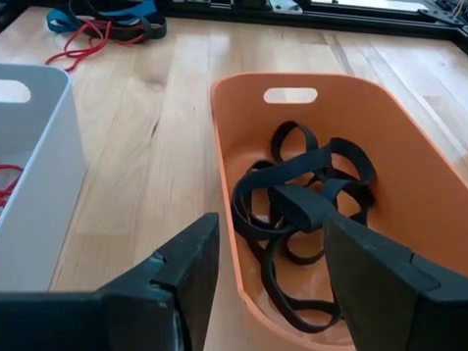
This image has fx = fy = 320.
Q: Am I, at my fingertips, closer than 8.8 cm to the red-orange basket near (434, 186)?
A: No.
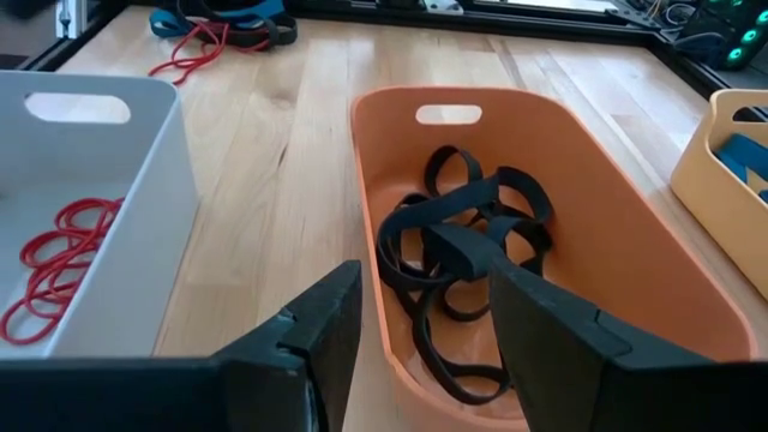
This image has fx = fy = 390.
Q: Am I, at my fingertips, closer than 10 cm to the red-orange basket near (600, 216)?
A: No.
